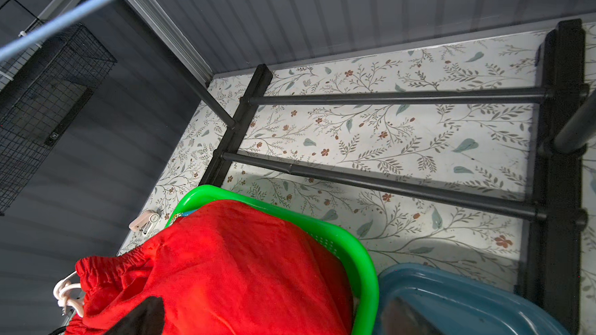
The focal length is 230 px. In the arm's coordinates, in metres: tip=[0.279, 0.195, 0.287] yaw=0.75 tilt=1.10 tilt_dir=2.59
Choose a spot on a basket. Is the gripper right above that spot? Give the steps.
Basket: at (360, 262)
Where the gripper would land: (346, 324)
Gap right in the picture ≈ 0.013 m
Gap up in the picture ≈ 0.056 m
Picture right, in the arm's axes = (cos(yaw), sin(yaw)) = (cos(0.75), sin(0.75)) = (0.732, 0.682)
Picture up, in the arm's axes = (-sin(yaw), cos(yaw)) = (-0.682, 0.732)
Move = gap right * picture right + gap up * picture up = 0.013 * (0.732, 0.682) + 0.056 * (-0.682, 0.732) = (-0.029, 0.050) m
New position = tip + move = (0.279, 0.195) + (-0.029, 0.050) = (0.250, 0.245) m
Length of the move = sqrt((-0.029)^2 + 0.050^2) = 0.058 m
Lined up (within 0.02 m)? 0.058 >= 0.02, so no
